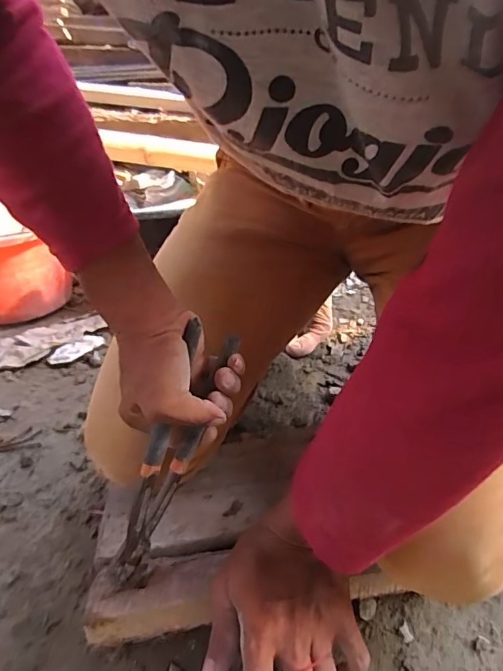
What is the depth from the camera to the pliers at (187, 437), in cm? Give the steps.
Edges: (228, 338), (128, 586)
Actual size parallel to the image plane ~ 22.6 cm
Size in pixels = sqrt((228 - 128)**2 + (586 - 338)**2) = 267 px
Focal length ~ 460 px
Distance = focal length * actual size / size in pixels = 460 * 22.6 / 267 = 38.9 cm
